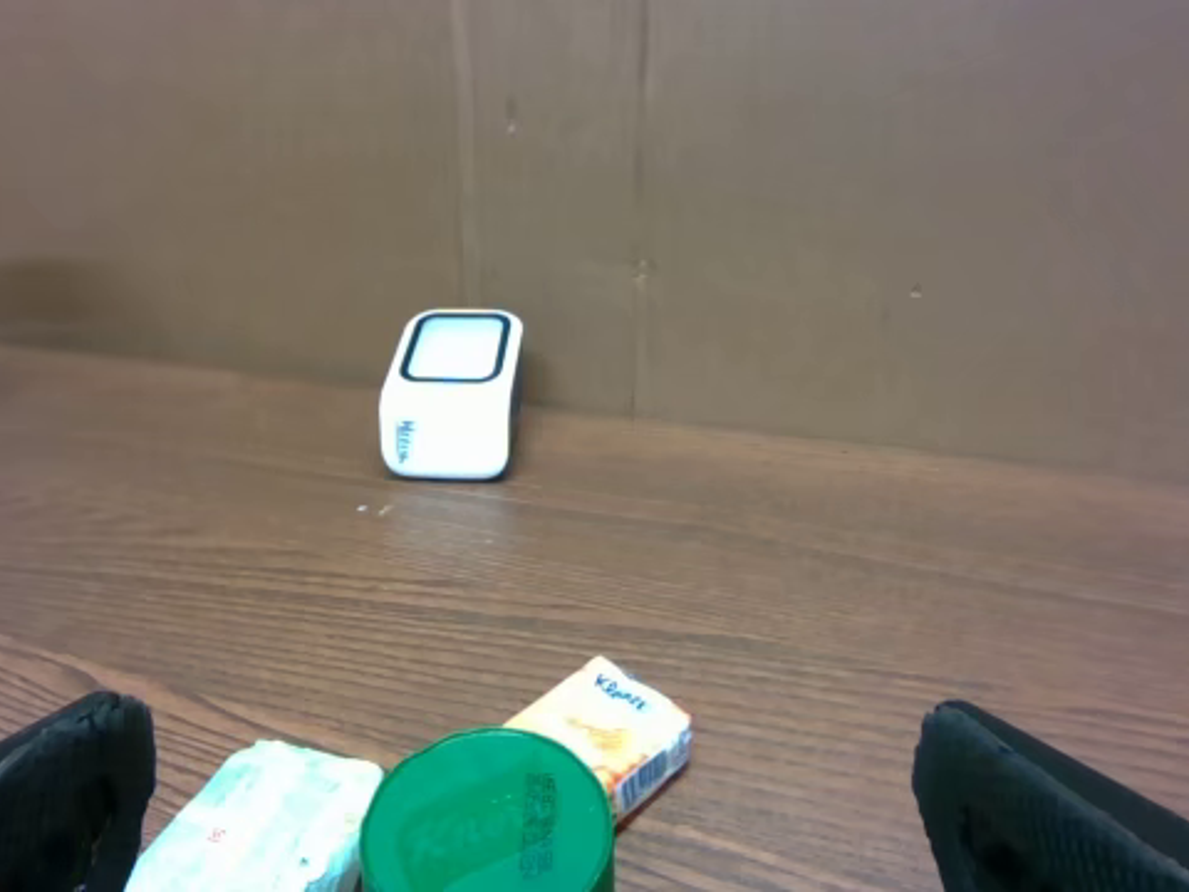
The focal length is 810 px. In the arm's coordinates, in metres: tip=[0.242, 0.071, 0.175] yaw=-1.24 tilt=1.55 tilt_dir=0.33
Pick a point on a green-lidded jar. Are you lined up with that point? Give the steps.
Green-lidded jar: pixel (489, 821)
Where the gripper would land if it went straight down: below the image
Offset right in the image ≈ -0.014 m
Offset up in the image ≈ 0.073 m
Image right, in the arm's axes = (cos(yaw), sin(yaw)) = (cos(-1.24), sin(-1.24)) = (0.325, -0.946)
Image up, in the arm's axes = (-sin(yaw), cos(yaw)) = (0.946, 0.325)
Move = offset right × image right + offset up × image up = -0.014 × (0.325, -0.946) + 0.073 × (0.946, 0.325) = (0.065, 0.037) m
Target = tip + move = (0.242, 0.071) + (0.065, 0.037) = (0.307, 0.108) m
Length of the move = √(0.065² + 0.037²) = 0.075 m
Lined up (within 0.02 m)? 0.075 ≥ 0.02, so no
